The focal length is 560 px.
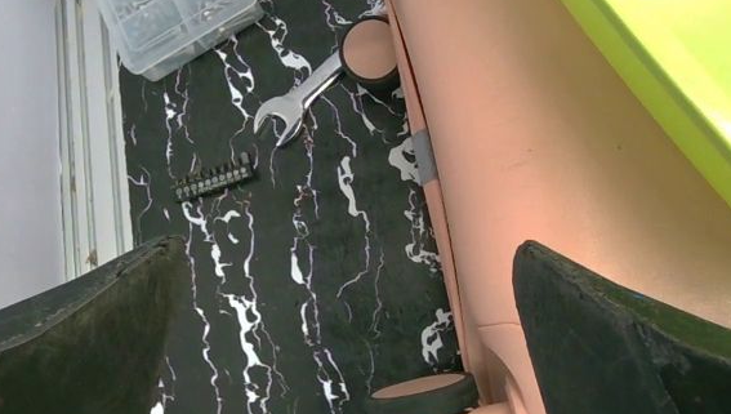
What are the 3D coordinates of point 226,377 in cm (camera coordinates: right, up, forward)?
(-11.7, -14.2, 47.0)

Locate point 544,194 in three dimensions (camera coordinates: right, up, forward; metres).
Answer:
(0.073, 0.005, 0.228)

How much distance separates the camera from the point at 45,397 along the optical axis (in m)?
0.084

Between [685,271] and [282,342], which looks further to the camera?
[282,342]

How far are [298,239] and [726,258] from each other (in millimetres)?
331

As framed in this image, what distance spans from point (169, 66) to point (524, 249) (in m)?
0.453

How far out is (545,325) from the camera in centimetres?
12.7

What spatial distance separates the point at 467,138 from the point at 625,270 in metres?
0.085

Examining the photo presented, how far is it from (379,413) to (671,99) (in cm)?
18.0

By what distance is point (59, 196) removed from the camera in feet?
1.832

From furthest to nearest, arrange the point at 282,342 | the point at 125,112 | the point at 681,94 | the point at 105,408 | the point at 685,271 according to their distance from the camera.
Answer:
the point at 125,112 > the point at 282,342 > the point at 685,271 > the point at 681,94 > the point at 105,408

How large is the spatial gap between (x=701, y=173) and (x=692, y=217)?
0.017m

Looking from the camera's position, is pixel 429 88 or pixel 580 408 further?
pixel 429 88

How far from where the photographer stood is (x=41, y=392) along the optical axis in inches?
3.28

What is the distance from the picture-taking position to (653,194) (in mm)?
214

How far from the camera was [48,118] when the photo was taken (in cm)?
56.9

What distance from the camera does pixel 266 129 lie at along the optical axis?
1.626ft

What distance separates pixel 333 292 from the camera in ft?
1.524

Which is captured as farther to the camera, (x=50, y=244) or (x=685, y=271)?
(x=50, y=244)

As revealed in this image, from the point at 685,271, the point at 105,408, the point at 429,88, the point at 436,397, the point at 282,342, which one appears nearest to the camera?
the point at 105,408

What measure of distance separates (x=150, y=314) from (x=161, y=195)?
404 mm

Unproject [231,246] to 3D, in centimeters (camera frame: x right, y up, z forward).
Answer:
(-11.7, -3.5, 48.6)

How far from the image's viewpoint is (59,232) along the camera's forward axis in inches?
21.70
